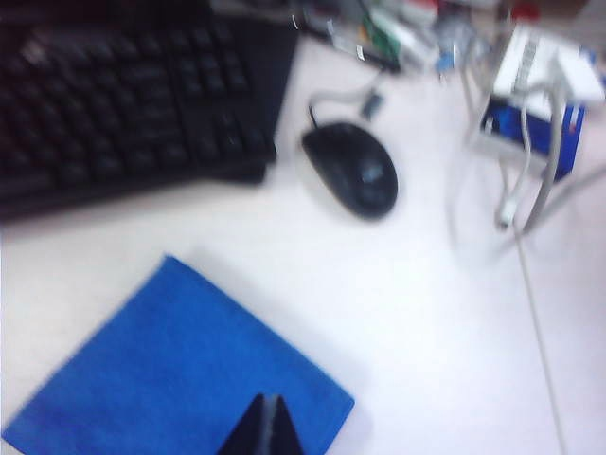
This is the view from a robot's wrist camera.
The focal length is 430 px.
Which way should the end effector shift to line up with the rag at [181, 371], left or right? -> left
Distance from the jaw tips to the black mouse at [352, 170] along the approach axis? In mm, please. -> 273 mm
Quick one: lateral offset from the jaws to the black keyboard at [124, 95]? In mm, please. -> left: 144 mm
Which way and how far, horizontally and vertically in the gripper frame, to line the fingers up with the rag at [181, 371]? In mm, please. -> left: 78 mm, down: 143 mm
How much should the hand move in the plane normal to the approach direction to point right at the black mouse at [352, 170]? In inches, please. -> right: 1.6 in, down: 2.0 in
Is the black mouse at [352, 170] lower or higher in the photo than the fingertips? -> higher
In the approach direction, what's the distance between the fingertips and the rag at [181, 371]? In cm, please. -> 14.0 cm
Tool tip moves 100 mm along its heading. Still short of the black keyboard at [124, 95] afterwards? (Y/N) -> Y
